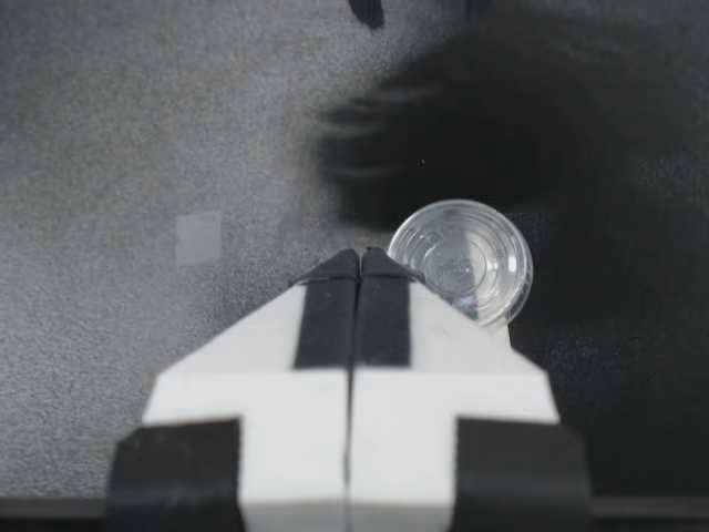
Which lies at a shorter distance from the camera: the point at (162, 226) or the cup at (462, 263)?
the cup at (462, 263)
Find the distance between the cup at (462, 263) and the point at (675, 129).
around 9.4 centimetres
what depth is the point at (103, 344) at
around 27.4 centimetres
